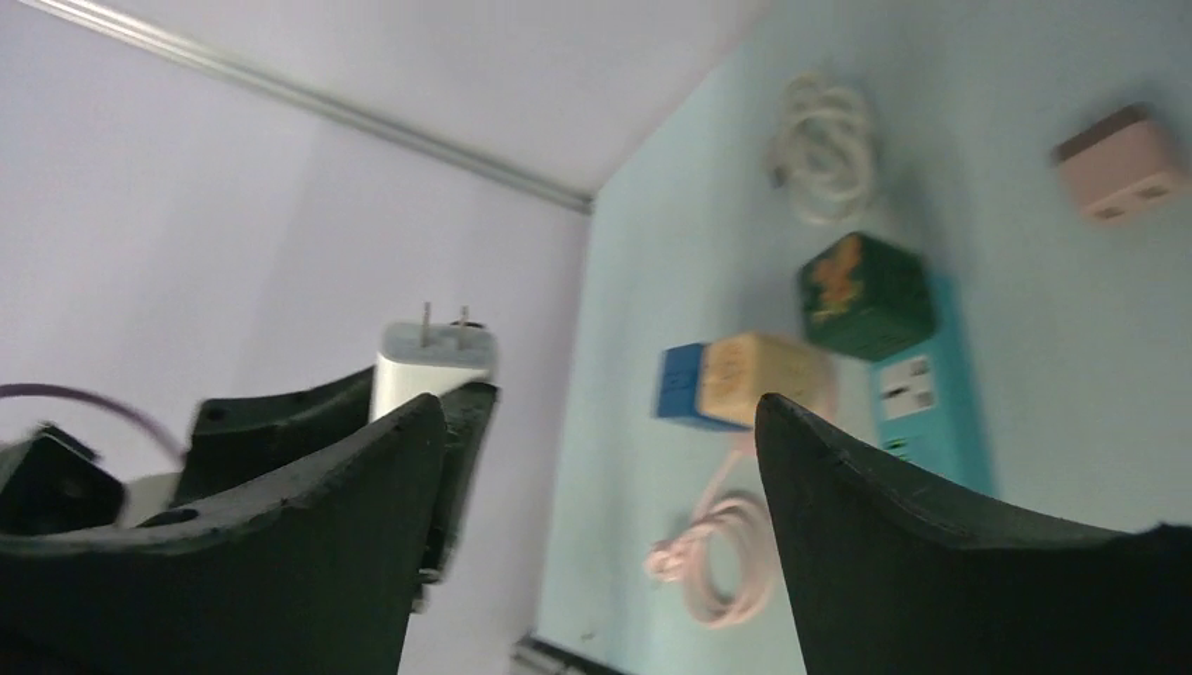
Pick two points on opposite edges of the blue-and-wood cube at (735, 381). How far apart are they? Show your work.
Physical span: about 13.4 cm
Edges: (659, 381), (835, 381)
Span in pixels = 835 - 659 = 176 px
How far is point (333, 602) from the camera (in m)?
0.09
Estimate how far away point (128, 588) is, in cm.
5.3
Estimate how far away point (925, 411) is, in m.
0.34
